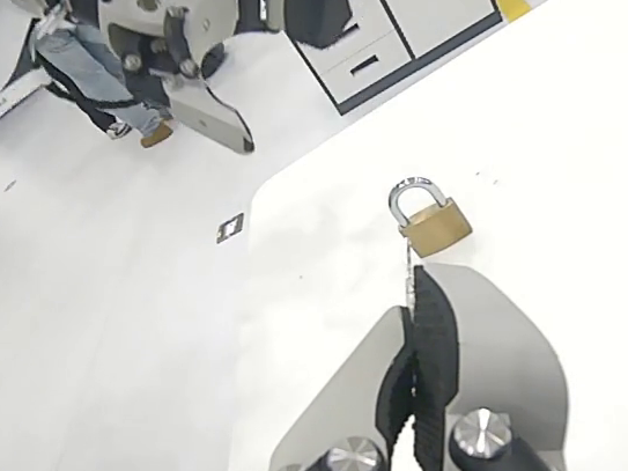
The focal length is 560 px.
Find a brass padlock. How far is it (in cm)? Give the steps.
Pixel: (435, 227)
Endpoints: (400, 230), (449, 198)
Apparent size = √((449 − 400)² + (230 − 198)²) = 59 px
True size ≈ 4.1 cm
Depth = focal length × true size ÷ apparent size = 560 × 4.1 ÷ 59 = 38.9 cm
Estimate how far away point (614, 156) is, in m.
0.378
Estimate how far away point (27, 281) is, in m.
2.941
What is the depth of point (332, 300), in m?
0.441
